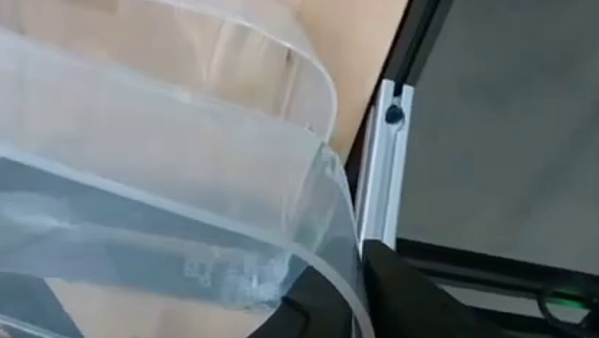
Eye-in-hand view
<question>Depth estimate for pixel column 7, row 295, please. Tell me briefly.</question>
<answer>Close to 194 millimetres.</answer>
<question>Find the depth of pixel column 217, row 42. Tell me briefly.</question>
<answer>About 256 millimetres from the camera.</answer>
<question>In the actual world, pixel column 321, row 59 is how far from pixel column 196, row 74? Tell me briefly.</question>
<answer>Around 71 millimetres.</answer>
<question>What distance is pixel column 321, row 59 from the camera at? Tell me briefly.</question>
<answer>270 millimetres, roughly.</answer>
